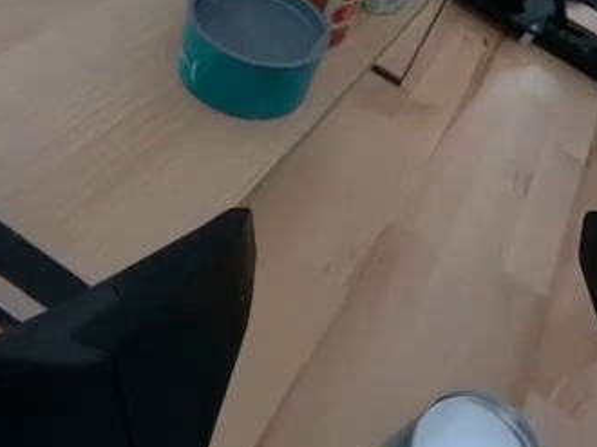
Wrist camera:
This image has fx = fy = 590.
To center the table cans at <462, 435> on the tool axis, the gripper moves 2.9 centimeters right and 15.8 centimeters down.
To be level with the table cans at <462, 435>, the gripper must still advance 10.4 centimeters.
